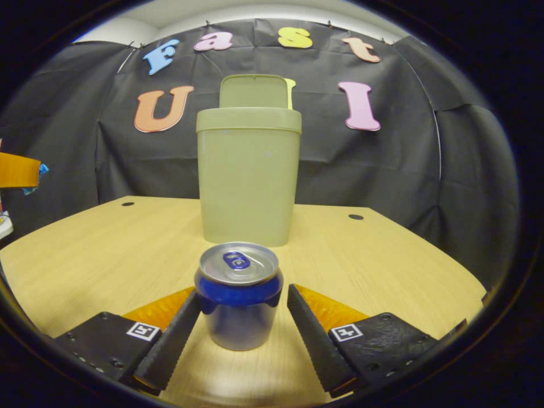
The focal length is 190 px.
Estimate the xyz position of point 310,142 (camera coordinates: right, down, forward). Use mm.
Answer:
(167, -291, 709)

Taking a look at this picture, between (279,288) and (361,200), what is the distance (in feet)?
2.48

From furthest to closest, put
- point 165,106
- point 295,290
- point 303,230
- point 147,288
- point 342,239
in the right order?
point 165,106 > point 303,230 > point 342,239 > point 147,288 > point 295,290

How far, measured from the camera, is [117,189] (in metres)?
0.69

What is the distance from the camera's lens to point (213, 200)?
32.8 centimetres

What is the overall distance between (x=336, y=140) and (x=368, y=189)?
0.923 feet

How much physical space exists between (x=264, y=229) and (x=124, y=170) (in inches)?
32.71

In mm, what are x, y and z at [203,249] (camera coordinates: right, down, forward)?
(-130, 98, 317)

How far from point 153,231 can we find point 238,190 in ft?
0.82

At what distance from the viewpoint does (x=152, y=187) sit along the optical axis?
0.72 m

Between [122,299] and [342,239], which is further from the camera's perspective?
[342,239]

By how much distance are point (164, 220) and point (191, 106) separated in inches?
24.84

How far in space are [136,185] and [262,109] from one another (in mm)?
783

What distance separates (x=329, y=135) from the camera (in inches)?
27.21

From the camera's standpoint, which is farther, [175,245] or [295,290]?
[175,245]

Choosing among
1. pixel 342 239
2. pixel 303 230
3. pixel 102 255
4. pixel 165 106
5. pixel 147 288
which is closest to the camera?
pixel 147 288

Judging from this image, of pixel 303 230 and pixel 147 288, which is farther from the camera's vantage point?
pixel 303 230

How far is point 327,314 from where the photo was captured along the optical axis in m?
0.09

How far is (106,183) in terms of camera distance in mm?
665

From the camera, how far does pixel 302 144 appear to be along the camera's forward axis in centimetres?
71.4

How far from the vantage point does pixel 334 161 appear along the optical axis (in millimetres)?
714

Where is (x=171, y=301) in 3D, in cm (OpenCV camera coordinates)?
(-7.0, 8.0, 9.8)

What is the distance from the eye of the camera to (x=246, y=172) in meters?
0.31
